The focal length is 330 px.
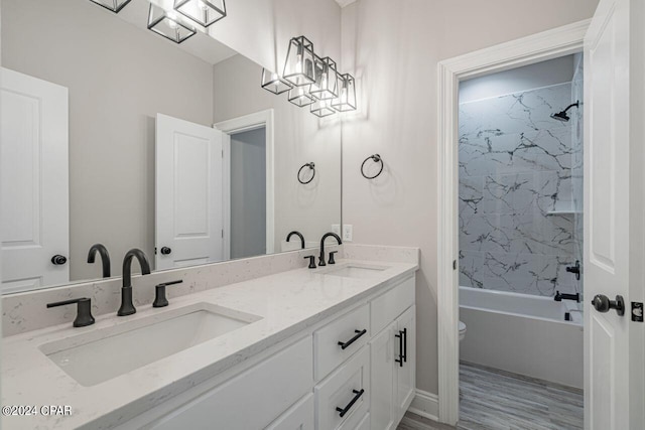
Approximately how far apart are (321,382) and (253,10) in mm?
1669

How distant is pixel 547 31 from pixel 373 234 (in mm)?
1393

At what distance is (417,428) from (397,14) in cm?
246

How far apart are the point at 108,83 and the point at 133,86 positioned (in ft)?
0.26

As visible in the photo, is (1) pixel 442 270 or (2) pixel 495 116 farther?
(2) pixel 495 116

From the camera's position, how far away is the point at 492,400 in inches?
80.7

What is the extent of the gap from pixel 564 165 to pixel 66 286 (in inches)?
140

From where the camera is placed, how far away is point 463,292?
10.7 ft

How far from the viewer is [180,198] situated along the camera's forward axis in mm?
1283

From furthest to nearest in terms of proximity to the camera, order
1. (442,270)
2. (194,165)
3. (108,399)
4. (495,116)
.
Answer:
1. (495,116)
2. (442,270)
3. (194,165)
4. (108,399)

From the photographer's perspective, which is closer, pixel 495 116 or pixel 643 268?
pixel 643 268

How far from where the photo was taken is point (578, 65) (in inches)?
98.3

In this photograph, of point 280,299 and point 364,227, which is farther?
point 364,227

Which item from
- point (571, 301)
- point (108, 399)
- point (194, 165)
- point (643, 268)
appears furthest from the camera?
point (571, 301)

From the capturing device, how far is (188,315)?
1115mm

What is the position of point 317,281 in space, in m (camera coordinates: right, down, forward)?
(-0.02, 0.31, 1.51)

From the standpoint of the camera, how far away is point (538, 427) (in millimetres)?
1796

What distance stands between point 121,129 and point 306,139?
114 centimetres

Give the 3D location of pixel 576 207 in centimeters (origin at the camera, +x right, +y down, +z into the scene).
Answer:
(211, -6, 270)

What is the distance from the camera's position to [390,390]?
1.57 meters

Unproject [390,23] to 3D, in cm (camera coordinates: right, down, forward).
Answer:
(43, -122, 207)

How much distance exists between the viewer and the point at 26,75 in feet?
2.94

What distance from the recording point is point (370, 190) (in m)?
2.15
